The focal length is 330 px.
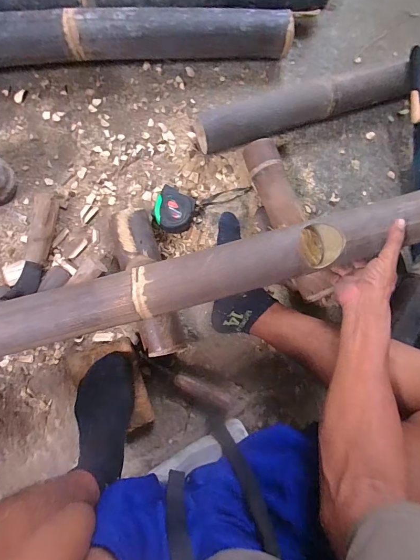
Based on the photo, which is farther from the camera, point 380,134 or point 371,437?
point 380,134

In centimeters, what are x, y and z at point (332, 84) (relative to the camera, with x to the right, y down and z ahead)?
(23.2, -37.2, 62.8)

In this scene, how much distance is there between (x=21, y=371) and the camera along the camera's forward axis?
0.623m

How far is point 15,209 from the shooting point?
630mm

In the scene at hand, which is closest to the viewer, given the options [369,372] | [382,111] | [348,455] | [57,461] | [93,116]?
[348,455]

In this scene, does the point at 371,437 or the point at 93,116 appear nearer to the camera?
the point at 371,437

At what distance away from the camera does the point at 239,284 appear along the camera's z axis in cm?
48.4

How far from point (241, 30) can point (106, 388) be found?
28.17 inches

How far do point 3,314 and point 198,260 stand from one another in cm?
29.1

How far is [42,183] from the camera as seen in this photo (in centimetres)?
64.2

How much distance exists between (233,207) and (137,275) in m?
0.302

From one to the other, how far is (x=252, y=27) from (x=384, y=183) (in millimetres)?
416

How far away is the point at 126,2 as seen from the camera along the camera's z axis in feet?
2.035

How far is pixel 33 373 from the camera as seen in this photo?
0.625 metres

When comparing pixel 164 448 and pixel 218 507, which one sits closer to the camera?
pixel 218 507

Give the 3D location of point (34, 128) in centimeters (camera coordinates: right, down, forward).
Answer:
(-35.1, -30.2, 65.1)

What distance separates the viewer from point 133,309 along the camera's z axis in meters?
0.475

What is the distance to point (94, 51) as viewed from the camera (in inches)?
23.81

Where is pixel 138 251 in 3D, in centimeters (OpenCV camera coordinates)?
(-13.3, -5.2, 60.8)

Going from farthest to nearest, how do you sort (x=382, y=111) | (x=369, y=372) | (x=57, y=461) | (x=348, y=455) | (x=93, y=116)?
(x=382, y=111)
(x=93, y=116)
(x=57, y=461)
(x=369, y=372)
(x=348, y=455)

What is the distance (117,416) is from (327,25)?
0.908 m

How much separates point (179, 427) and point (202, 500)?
213 mm

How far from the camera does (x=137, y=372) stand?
592 millimetres
